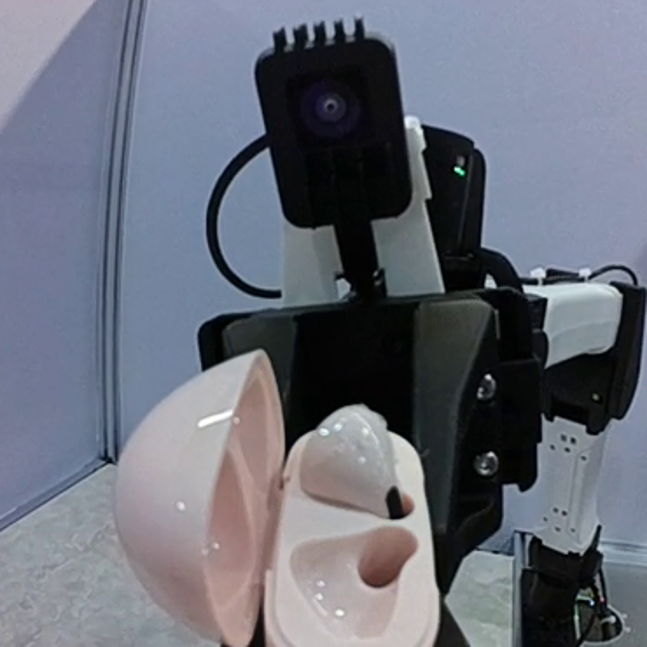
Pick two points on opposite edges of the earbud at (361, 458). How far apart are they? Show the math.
Real span ≈ 1.3 cm
Edges: (307, 443), (395, 468)
Apparent span = √((395 - 307)² + (468 - 443)²) = 91 px
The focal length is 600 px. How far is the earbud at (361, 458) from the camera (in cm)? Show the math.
Depth = focal length · real span / apparent span = 600 · 1.3 / 91 = 8.6 cm
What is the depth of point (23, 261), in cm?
78.7
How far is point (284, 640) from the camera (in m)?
0.06
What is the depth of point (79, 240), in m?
0.91
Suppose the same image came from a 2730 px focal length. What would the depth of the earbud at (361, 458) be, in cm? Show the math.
Depth = focal length · real span / apparent span = 2730 · 1.3 / 91 = 39.0 cm
